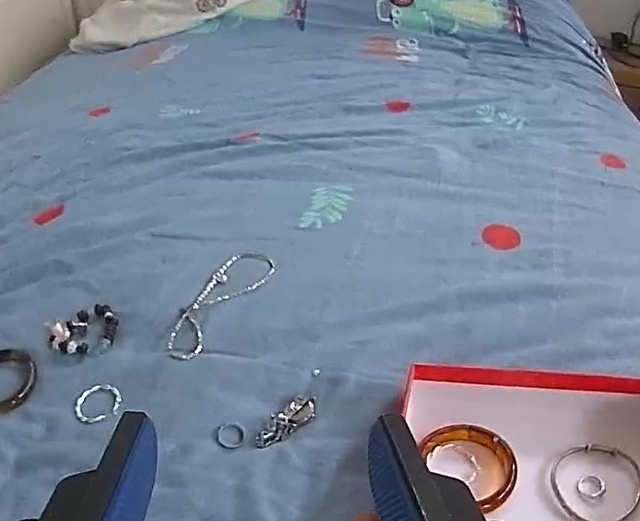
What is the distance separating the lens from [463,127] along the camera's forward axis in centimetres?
83.7

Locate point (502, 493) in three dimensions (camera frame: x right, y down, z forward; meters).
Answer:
(0.126, 0.155, 0.348)

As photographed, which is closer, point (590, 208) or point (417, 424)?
point (417, 424)

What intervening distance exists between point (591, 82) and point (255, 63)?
0.723 m

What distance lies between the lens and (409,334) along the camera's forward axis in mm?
482

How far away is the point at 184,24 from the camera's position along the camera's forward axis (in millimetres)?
1406

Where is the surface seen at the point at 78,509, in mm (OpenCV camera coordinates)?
(-38, 39, 78)

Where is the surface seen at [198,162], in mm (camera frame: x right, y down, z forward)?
(-165, -136, 764)

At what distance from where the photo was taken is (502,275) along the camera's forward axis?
541 mm

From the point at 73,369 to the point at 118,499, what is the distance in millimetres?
426

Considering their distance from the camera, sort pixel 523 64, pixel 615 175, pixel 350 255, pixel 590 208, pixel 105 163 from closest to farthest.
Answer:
pixel 350 255
pixel 590 208
pixel 615 175
pixel 105 163
pixel 523 64

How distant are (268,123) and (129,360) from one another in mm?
507

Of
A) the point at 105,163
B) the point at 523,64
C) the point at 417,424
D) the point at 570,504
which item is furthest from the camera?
the point at 523,64

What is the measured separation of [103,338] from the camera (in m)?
0.489

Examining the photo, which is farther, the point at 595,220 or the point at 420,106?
the point at 420,106

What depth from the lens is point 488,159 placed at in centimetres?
75.2

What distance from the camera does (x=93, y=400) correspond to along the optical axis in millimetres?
434

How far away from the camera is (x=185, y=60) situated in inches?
47.64

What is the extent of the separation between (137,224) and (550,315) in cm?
45.6

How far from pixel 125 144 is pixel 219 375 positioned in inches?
20.47

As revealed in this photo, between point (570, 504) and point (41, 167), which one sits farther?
point (41, 167)

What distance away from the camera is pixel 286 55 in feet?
3.853

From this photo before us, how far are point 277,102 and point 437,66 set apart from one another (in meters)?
0.373
